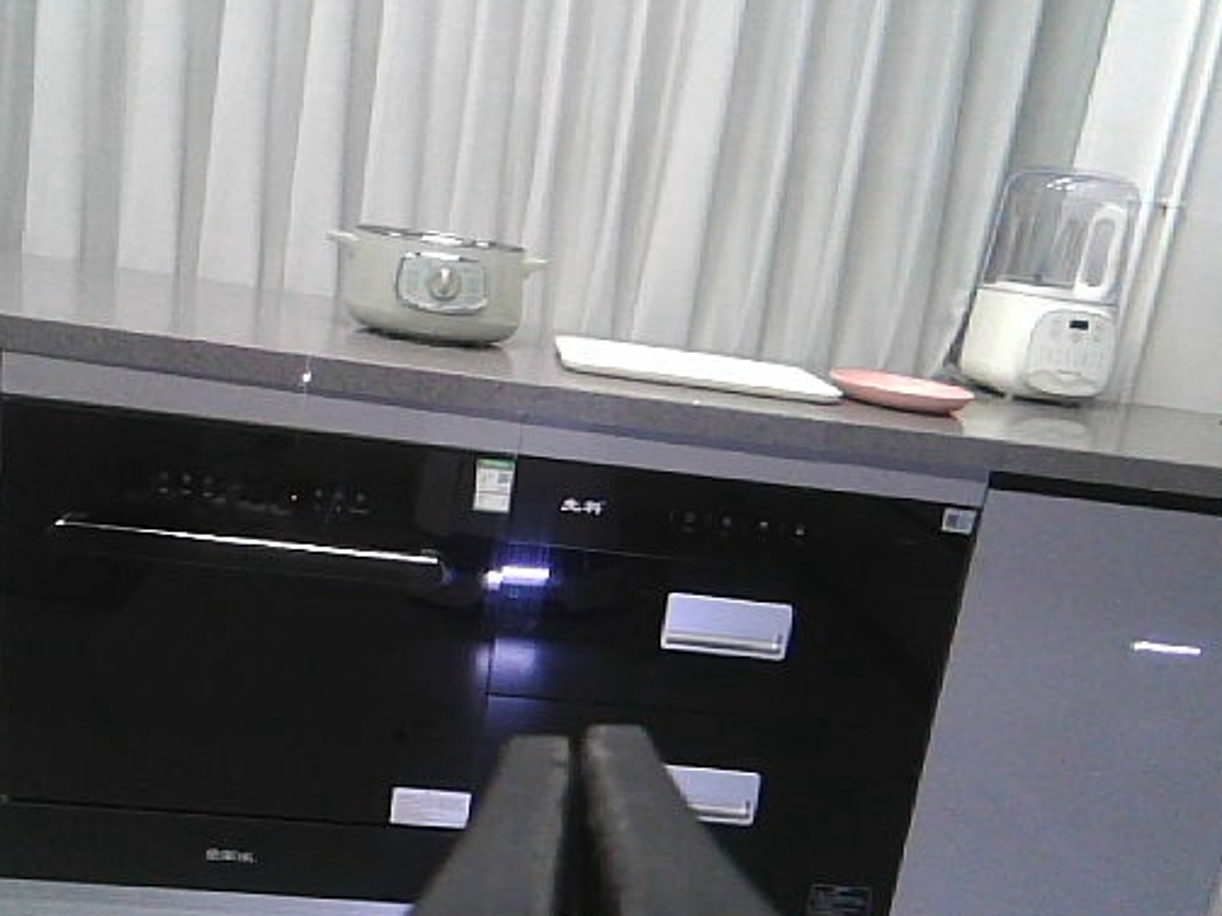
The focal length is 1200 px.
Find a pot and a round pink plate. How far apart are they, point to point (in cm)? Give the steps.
Pot: at (419, 283), depth ≈ 155.3 cm
Round pink plate: at (883, 389), depth ≈ 160.6 cm
Offset across the image ≈ 62.7 cm
Depth offset = 160.6 - 155.3 = 5.3 cm
Distance = √(offset across the image² + depth offset²) = √(62.7² + 5.3²) = 62.9 cm
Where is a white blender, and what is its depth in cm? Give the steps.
Location: (1045, 300)
Edges: (1031, 393), (1066, 170)
Size in the image = √((1066 - 1031)² + (393 - 170)²) = 226 px
Real size ≈ 35.4 cm
Depth = focal length · real size / size in the image = 1200 · 35.4 / 226 = 188.0 cm
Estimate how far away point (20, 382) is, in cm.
135.6
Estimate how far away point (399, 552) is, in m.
1.449
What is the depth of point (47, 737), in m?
1.467
